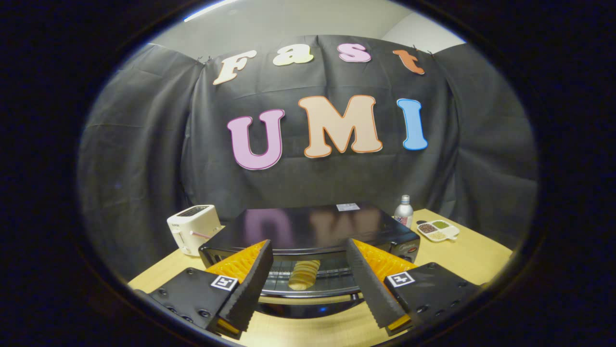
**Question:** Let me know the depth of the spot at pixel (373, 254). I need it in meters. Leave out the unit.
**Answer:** 0.103

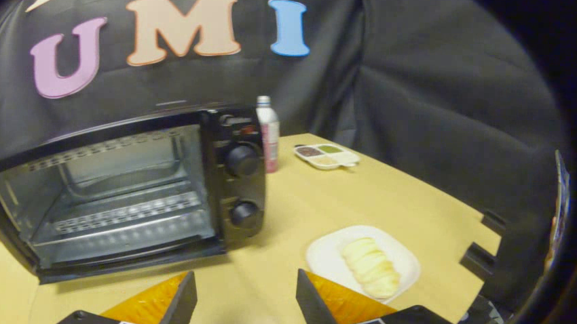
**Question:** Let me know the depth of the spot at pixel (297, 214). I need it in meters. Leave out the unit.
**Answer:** 0.362

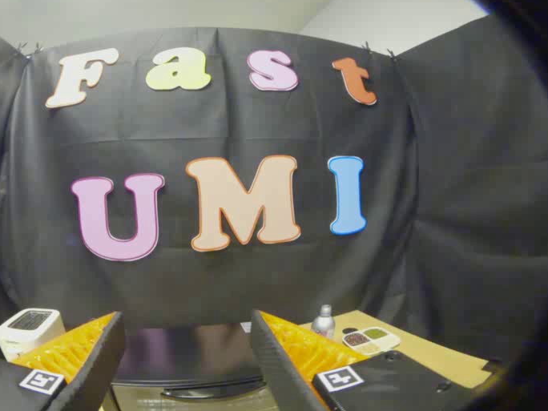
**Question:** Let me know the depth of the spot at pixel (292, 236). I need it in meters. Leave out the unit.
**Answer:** 0.844

